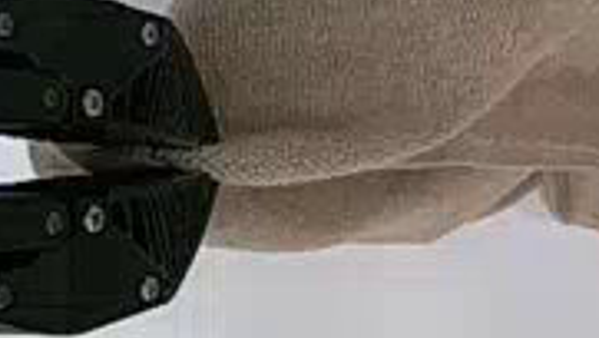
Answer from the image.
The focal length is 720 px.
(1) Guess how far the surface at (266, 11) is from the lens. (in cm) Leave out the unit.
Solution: 24.0
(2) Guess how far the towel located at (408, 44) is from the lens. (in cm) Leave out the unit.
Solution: 24.0
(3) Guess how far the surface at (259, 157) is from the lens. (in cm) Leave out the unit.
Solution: 23.6
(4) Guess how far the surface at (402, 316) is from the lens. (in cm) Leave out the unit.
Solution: 50.3
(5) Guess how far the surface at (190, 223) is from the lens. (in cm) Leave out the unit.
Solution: 20.3
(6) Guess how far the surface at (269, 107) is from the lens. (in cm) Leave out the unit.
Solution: 24.4
